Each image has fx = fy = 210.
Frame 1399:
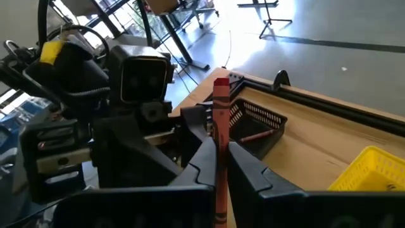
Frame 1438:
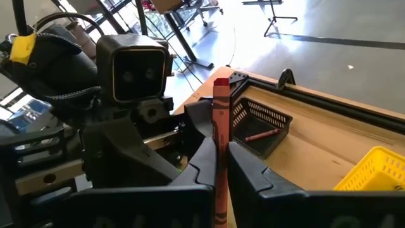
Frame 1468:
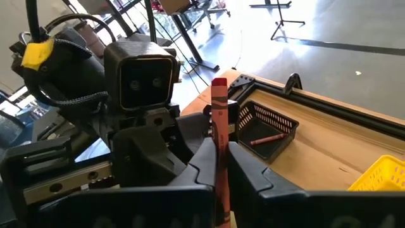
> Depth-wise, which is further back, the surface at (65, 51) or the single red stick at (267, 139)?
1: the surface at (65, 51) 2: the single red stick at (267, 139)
2
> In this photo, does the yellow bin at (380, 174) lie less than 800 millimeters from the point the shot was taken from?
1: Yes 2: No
1
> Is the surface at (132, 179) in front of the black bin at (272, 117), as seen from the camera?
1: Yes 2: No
1
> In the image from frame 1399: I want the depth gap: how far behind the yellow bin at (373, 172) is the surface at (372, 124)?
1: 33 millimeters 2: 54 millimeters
2
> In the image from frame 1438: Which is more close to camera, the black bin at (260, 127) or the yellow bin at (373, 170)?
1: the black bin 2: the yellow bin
2
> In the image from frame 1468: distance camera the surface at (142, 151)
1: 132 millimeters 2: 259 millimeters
1
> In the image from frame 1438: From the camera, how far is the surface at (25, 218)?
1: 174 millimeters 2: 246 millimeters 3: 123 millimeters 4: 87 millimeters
3
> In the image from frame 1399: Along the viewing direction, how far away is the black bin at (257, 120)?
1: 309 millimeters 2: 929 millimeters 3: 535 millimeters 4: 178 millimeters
3
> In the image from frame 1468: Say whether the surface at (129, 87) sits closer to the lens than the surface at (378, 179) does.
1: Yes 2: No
1
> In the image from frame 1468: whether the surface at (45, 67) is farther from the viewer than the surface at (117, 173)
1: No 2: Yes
2
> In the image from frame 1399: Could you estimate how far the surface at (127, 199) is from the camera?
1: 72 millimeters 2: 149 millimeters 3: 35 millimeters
3
